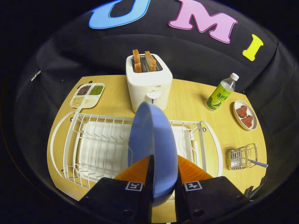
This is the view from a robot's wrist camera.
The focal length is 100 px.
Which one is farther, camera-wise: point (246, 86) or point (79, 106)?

Point (246, 86).

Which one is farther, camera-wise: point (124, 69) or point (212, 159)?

Point (124, 69).

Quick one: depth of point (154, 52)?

Around 0.435 meters.

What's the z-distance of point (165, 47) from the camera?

Around 0.404 meters.

